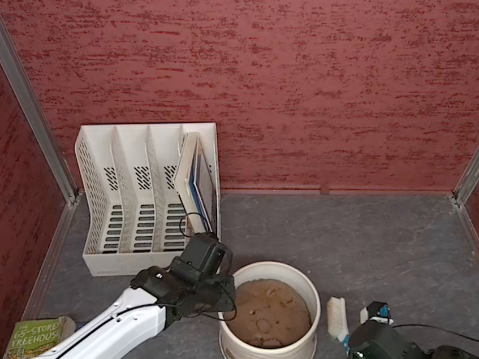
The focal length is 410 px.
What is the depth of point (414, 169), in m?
1.206
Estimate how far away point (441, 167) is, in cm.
121.0
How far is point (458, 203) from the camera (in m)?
1.269
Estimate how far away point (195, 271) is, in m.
0.628
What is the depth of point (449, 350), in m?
0.544
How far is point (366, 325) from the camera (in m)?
0.612
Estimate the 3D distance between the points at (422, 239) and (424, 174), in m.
0.220
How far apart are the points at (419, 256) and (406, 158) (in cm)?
28.9
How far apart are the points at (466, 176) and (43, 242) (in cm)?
122.4
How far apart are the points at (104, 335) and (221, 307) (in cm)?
27.3
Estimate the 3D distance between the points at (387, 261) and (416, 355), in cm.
54.0
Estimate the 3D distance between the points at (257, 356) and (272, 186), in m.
0.635
